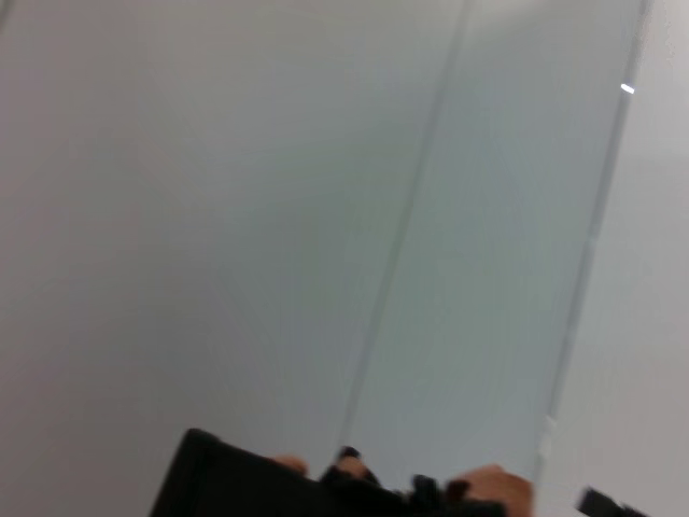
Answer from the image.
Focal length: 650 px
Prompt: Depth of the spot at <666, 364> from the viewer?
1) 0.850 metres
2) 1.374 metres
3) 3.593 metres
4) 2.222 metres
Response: 1

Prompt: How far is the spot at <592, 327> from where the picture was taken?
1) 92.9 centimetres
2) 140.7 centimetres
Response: 1

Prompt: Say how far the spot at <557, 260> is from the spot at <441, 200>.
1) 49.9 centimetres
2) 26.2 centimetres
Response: 2

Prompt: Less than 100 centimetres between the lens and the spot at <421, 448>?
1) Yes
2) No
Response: 1

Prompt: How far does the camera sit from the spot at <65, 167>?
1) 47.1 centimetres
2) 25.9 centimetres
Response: 1

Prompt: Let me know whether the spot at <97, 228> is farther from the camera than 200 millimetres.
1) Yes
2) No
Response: 1

